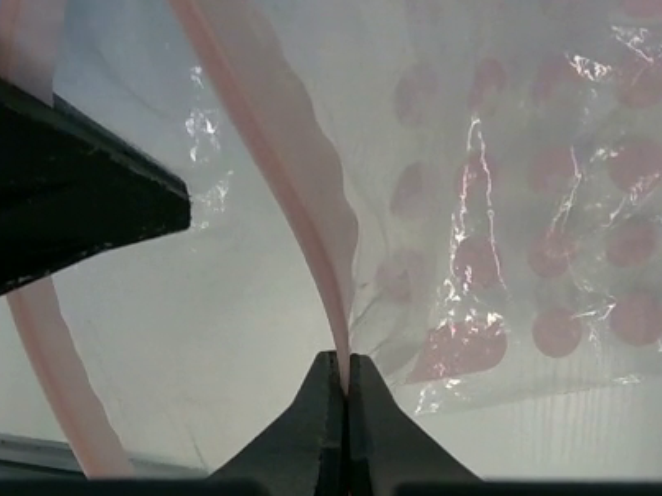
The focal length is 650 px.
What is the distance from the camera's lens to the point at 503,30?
326mm

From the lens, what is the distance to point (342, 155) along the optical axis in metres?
0.360

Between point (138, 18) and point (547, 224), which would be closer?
point (547, 224)

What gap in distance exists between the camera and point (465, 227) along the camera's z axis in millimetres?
341

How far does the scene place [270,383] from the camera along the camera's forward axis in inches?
15.98

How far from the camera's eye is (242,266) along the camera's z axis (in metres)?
0.397

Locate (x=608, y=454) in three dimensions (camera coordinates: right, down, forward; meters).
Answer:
(0.154, 0.114, 0.344)

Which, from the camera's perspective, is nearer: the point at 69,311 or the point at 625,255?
the point at 625,255

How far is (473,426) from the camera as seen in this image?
366 millimetres

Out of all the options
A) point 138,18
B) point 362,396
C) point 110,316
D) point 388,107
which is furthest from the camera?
point 110,316

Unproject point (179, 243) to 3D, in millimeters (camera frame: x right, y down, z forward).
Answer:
(-95, -2, 409)

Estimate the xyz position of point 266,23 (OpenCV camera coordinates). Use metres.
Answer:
(-0.036, -0.126, 0.370)

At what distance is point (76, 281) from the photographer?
442 millimetres

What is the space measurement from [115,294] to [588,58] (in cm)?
31.9

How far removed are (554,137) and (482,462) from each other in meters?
0.189

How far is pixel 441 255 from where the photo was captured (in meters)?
0.347

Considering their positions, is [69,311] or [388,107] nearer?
[388,107]

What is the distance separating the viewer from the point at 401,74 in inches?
13.59

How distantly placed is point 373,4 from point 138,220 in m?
0.212

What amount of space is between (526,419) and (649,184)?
143 millimetres

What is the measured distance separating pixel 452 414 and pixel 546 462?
0.194ft

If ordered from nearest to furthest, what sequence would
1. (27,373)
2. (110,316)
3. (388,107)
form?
(388,107) < (110,316) < (27,373)
